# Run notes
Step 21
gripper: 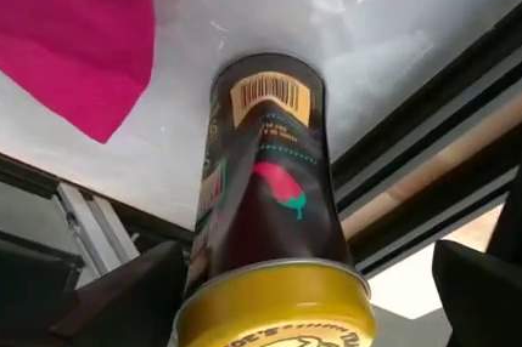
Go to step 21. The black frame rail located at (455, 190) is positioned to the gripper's right.
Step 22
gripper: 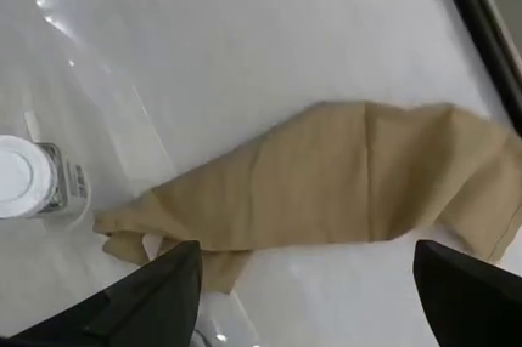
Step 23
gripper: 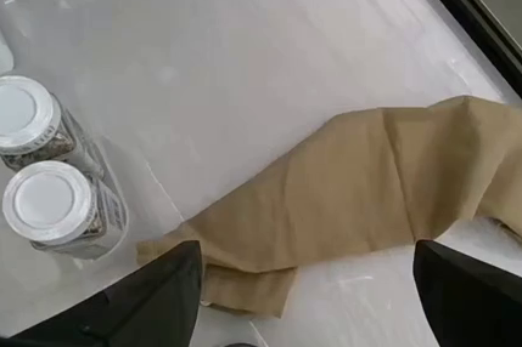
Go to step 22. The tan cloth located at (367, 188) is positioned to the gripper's right.
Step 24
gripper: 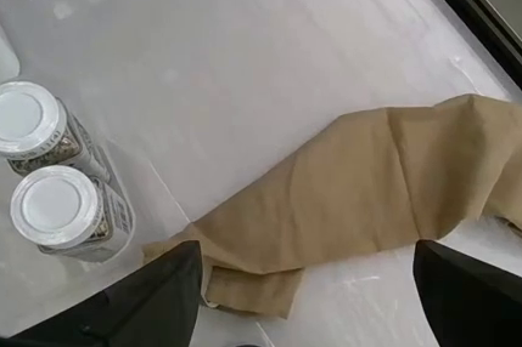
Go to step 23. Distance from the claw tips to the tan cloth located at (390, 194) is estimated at 25 cm.
